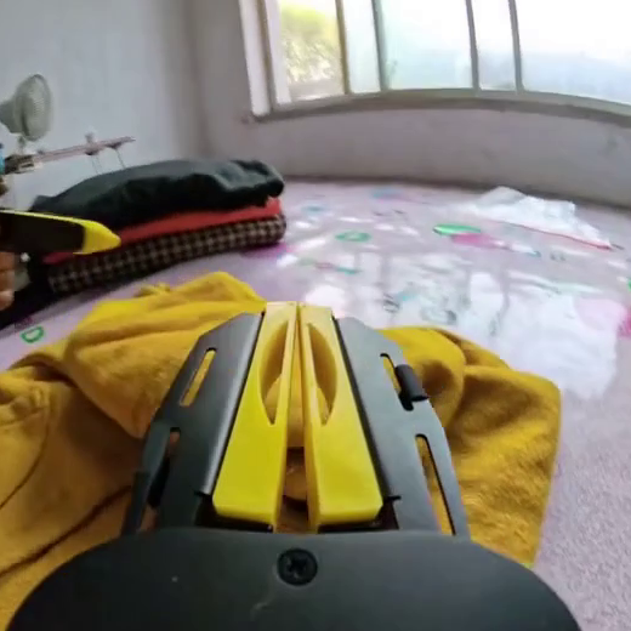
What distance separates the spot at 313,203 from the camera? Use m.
1.2 m.

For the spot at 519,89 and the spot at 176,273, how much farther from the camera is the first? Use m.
0.7 m.

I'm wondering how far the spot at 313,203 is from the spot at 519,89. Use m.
1.3 m.

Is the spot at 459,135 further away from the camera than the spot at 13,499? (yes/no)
Yes.

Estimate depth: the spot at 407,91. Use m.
1.6 m.

